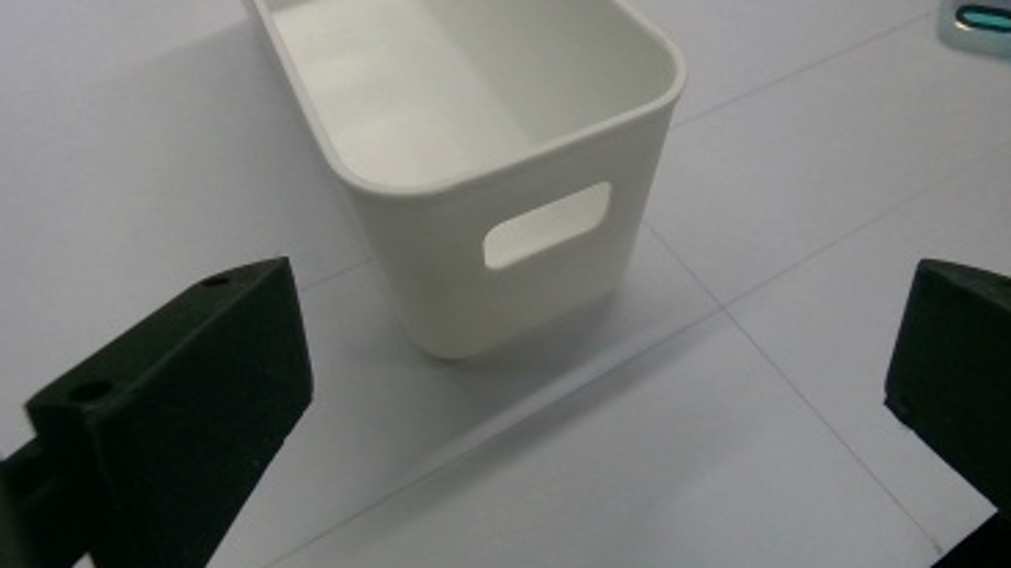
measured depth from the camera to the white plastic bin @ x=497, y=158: 0.272 m
